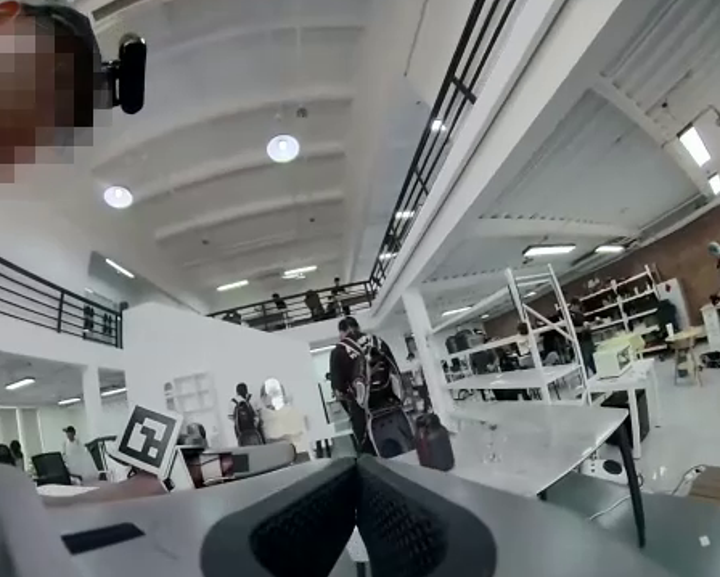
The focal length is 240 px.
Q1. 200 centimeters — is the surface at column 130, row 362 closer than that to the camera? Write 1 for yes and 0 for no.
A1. 0

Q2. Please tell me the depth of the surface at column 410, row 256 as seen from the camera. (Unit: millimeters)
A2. 3511

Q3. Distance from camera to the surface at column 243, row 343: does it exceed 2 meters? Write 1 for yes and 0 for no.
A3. 1

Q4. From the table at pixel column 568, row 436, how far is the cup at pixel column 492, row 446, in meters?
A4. 0.322

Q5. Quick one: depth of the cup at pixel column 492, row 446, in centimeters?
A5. 71.2

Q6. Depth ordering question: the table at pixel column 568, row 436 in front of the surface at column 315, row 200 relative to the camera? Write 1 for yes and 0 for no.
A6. 1

